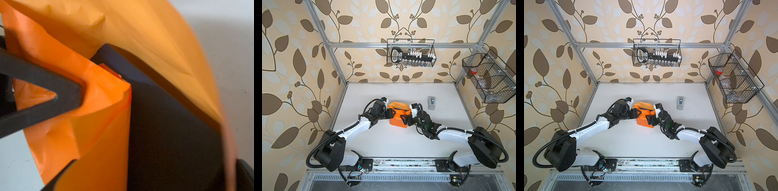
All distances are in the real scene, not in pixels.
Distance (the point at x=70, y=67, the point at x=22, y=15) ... 37 mm
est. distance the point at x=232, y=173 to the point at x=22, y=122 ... 114 mm
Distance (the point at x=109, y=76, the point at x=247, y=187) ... 85 mm
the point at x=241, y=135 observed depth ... 188 mm
